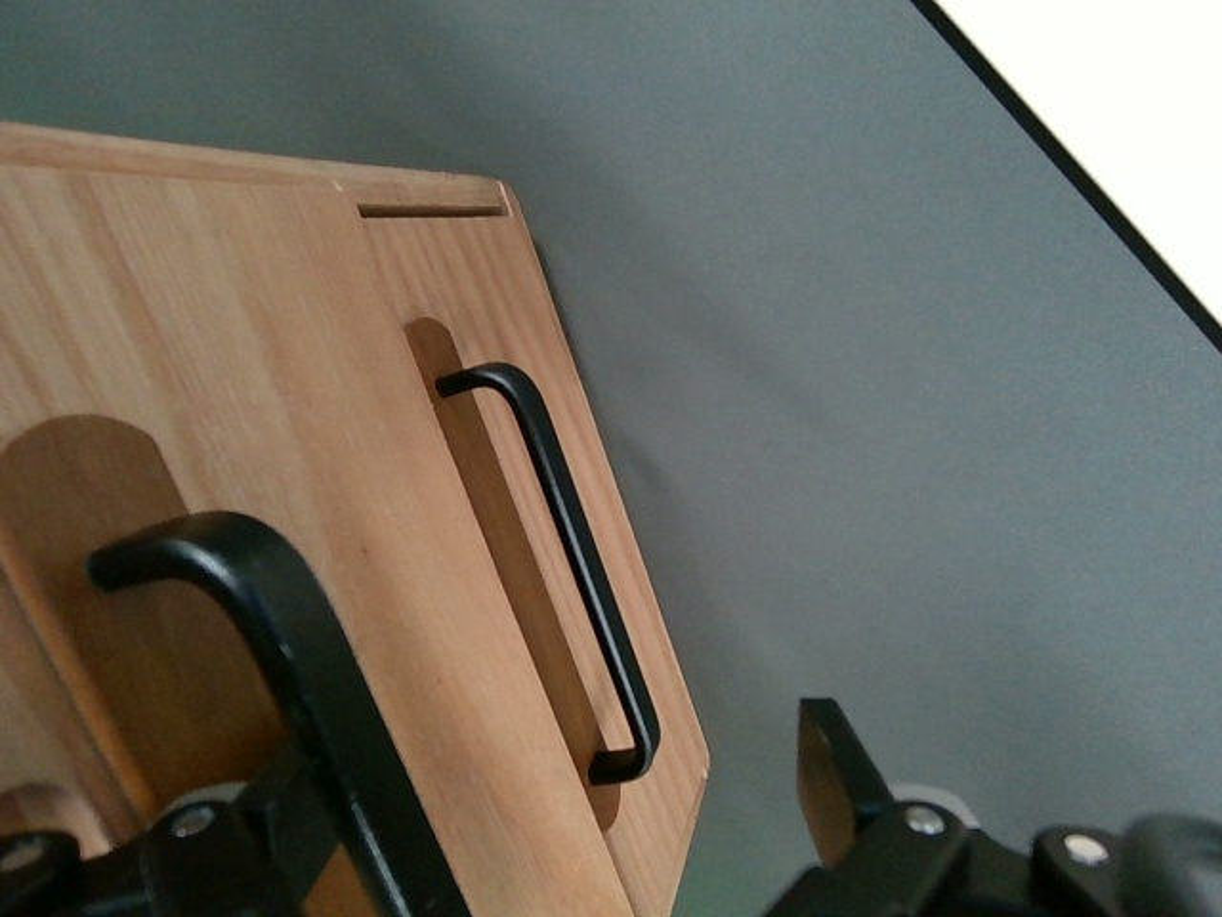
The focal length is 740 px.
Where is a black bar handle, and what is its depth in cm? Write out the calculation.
Location: (222, 553)
Opposite edges: (160, 526), (440, 849)
Size in the image = sqrt((440 - 160)^2 + (849 - 526)^2) = 427 px
Actual size: about 7.3 cm
Depth = focal length * actual size / size in the image = 740 * 7.3 / 427 = 12.7 cm
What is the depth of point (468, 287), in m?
0.297
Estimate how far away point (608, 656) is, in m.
0.263
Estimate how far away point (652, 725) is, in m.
0.276
